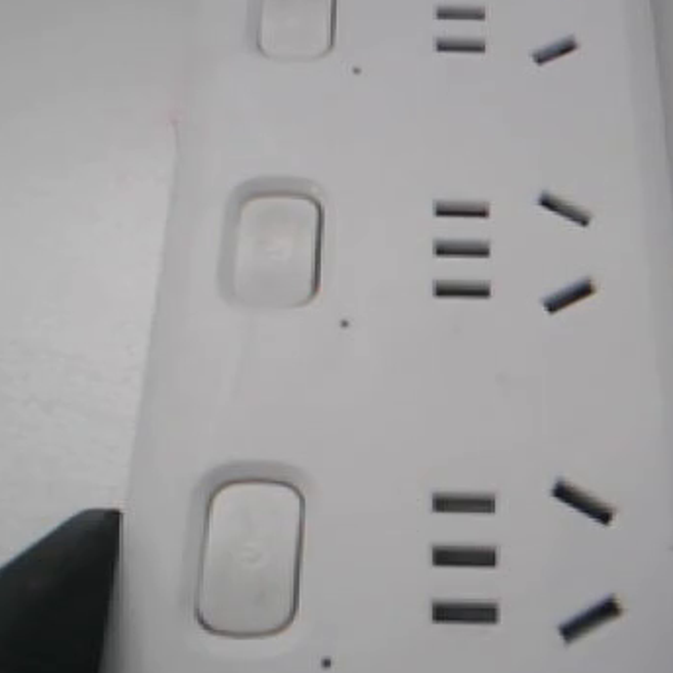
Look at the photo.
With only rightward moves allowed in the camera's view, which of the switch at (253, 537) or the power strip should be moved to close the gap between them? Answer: the switch
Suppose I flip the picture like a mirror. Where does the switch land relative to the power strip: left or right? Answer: right
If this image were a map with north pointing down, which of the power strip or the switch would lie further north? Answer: the power strip
